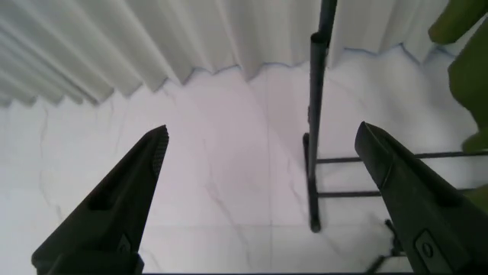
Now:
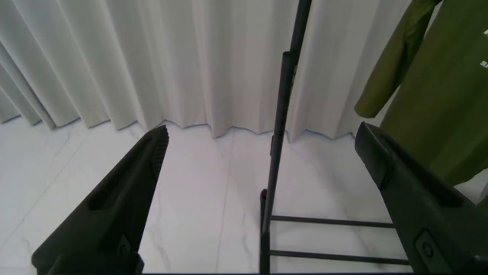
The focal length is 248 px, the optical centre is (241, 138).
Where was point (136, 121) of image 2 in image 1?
[168, 78]
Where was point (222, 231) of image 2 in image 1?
[270, 179]
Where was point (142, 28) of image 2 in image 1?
out of view
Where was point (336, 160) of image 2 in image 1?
[383, 84]
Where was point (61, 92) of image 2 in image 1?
[89, 69]
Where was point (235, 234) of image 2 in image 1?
[283, 181]
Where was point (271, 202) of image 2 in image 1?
[314, 159]
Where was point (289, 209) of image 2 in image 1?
[333, 149]
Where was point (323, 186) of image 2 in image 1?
[369, 118]
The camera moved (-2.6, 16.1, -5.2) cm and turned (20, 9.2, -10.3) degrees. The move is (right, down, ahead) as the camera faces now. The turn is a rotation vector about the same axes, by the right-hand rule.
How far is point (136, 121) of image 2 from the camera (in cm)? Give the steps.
In image 1: (168, 78)
Lens distortion: small
Without the rotation = (168, 78) rotated by (-20, -9.2, 10.3) degrees = (130, 149)
Shift in y = 149 - 121 = 28 px
Pixels from centre = 149 - 138 = 11 px
Depth = (focal length × move down - pixels from centre × move ahead) / shift = (248 × 16.1 - 11 × (-5.2)) / 28 = (3992.8 - (-57.2)) / 28 = 4050 / 28 = 144.6 cm
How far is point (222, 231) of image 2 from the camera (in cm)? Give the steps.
In image 1: (270, 179)
Lens distortion: small
Without the rotation = (270, 179) rotated by (-20, -9.2, 10.3) degrees = (214, 279)
Shift in y = 279 - 231 = 48 px
Pixels from centre = 279 - 138 = 141 px
Depth = (focal length × move down - pixels from centre × move ahead) / shift = (248 × 16.1 - 141 × (-5.2)) / 48 = (3992.8 - (-733.2)) / 48 = 4726 / 48 = 98.5 cm
